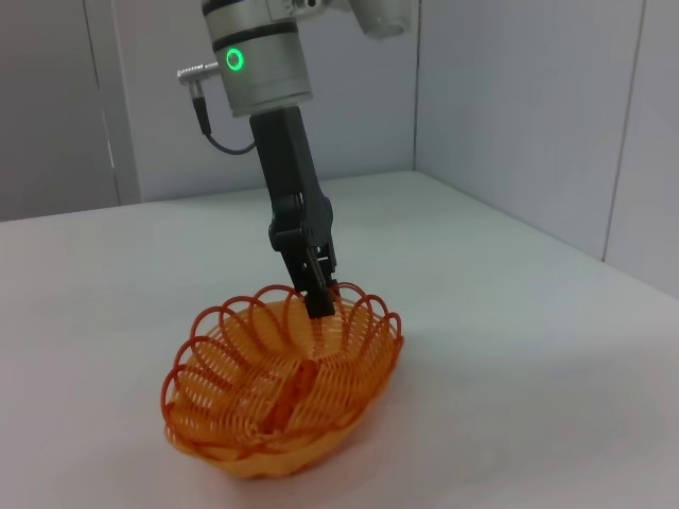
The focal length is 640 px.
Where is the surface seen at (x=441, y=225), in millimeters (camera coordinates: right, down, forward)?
(114, -37, 767)

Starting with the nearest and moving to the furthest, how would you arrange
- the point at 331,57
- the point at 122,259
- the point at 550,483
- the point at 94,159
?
the point at 550,483 < the point at 122,259 < the point at 331,57 < the point at 94,159

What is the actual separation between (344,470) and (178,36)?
0.646 metres

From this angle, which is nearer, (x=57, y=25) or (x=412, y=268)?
(x=412, y=268)

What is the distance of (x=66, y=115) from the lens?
1030 mm

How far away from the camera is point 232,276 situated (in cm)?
63.9

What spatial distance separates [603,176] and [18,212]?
898 mm

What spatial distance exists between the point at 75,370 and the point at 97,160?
2.216 ft

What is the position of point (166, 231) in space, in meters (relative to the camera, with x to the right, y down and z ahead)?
(-0.214, -0.029, 0.764)

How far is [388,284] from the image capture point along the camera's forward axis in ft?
2.009

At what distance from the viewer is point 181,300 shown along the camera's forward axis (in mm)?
590

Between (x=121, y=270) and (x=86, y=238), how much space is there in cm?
12.4

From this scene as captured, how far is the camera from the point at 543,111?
2.314 feet

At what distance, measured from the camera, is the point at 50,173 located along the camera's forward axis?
1.054 m

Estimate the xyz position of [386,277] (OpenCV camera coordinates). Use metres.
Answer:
(0.039, 0.021, 0.628)

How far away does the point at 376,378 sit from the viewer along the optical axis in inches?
16.07

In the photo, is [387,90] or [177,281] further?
[387,90]

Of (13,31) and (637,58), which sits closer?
(637,58)

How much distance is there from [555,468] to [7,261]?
0.582 meters

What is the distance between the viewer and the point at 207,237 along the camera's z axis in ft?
2.445

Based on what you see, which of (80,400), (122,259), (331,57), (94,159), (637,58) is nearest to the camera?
(80,400)

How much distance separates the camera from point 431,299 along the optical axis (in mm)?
581

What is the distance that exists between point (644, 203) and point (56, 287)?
1.825 ft
